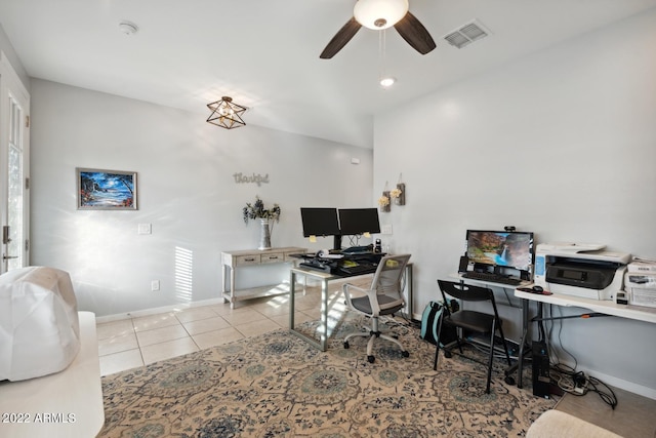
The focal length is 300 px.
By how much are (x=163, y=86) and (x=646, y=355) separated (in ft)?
16.7

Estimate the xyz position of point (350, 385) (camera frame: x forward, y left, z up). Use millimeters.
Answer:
(2336, -172, -1294)

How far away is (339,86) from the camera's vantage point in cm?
344

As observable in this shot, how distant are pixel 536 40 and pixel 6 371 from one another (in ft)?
12.7

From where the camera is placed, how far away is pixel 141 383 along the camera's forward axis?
2.37 m

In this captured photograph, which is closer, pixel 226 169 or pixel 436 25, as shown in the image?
pixel 436 25

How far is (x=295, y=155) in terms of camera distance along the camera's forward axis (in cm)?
526

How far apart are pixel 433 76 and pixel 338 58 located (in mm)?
1067

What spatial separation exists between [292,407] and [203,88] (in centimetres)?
336

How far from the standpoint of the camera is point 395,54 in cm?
277

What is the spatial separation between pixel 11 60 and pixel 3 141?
2.95 feet

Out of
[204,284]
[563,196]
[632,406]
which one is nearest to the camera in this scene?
[632,406]

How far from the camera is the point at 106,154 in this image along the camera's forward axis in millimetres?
3623

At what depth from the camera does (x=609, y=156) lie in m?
2.39

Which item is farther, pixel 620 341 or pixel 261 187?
pixel 261 187

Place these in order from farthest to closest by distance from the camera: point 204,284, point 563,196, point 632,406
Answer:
point 204,284 → point 563,196 → point 632,406

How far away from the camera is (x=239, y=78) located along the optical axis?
322 centimetres

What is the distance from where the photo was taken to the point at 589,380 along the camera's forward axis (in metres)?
2.41

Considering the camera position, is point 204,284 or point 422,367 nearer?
point 422,367

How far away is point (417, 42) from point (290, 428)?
2695 mm

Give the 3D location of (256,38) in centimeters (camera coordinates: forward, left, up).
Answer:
(252, 60, 152)

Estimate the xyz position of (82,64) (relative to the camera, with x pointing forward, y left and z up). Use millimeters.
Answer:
(2938, 2406, 1517)

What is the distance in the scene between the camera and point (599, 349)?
2438 millimetres
